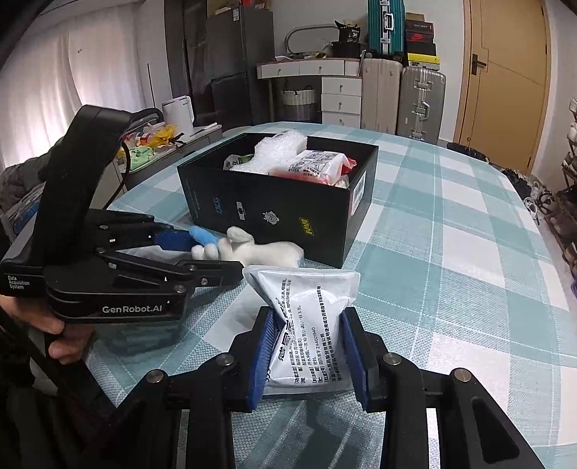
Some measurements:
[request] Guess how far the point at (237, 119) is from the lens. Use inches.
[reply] 89.5 in
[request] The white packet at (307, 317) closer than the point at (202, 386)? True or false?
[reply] false
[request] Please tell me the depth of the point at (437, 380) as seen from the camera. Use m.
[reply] 0.060 m
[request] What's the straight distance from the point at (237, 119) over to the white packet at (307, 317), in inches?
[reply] 100.7 in
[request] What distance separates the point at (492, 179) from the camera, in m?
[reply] 0.351 m
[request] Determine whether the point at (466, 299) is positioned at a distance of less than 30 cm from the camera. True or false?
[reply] true
